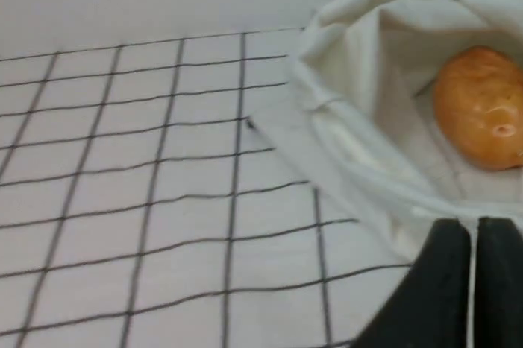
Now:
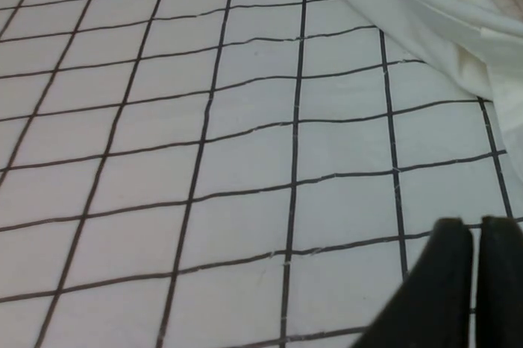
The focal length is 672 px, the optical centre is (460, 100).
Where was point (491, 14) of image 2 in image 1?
[424, 193]
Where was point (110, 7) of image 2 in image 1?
[33, 157]
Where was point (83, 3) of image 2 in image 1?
[5, 153]
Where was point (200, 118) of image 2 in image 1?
[126, 286]
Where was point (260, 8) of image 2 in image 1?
[191, 161]
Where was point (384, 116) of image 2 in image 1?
[318, 283]
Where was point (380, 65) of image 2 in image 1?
[313, 226]
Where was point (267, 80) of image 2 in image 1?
[197, 243]
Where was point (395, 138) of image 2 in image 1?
[329, 309]
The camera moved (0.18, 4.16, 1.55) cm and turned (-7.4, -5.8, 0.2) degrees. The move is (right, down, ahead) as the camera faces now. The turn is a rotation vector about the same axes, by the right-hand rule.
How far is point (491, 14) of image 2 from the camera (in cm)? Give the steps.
Match in image 1: (424, 193)
Lens distortion: small
Without the rotation = (424, 193) rotated by (7.4, 5.8, -0.2) degrees = (492, 106)
Parallax in y = 106 - 14 = 92 px
Pixels from centre = 106 - 100 = 6 px
Depth = (focal length * move down - pixels from centre * move ahead) / parallax = (672 * 4.16 - 6 * 1.55) / 92 = (2795.52 - 9.3) / 92 = 2786.22 / 92 = 30.3 cm
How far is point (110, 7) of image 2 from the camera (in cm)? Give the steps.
Match in image 1: (33, 157)
Lens distortion: small
Without the rotation = (33, 157) rotated by (7.4, 5.8, -0.2) degrees = (124, 71)
Parallax in y = 71 - 7 = 64 px
Pixels from centre = 71 - 100 = -29 px
Depth = (focal length * move down - pixels from centre * move ahead) / parallax = (672 * 4.16 - (-29) * 1.55) / 64 = (2795.52 - (-44.95)) / 64 = 2840.47 / 64 = 44.4 cm
